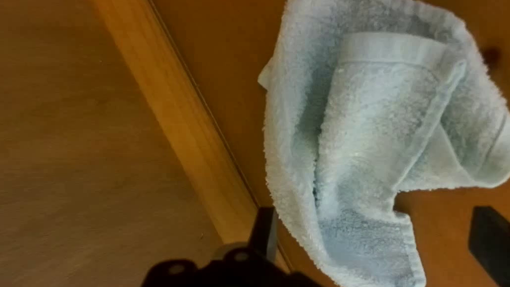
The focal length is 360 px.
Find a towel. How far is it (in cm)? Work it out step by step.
Location: (379, 124)
Opposite edges: (290, 232), (451, 13)
Size in pixels = sqrt((451 - 290)^2 + (232 - 13)^2) = 272 px
Actual size ≈ 14.3 cm
Distance from the camera = focal length * actual size / size in pixels = 360 * 14.3 / 272 = 18.9 cm
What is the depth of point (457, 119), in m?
0.17
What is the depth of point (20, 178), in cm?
21.1
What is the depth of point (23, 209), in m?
0.21
